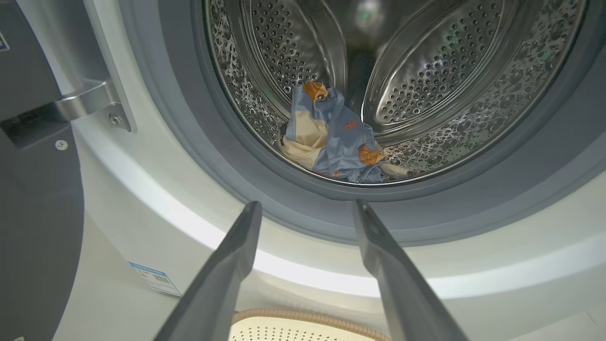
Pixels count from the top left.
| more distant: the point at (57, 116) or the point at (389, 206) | the point at (389, 206) |
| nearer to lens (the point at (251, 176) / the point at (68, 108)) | the point at (68, 108) |
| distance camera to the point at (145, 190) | 22 centimetres |
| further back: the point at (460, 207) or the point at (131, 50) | the point at (460, 207) |
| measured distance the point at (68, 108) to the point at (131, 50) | 6 centimetres |
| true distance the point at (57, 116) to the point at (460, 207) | 32 centimetres |
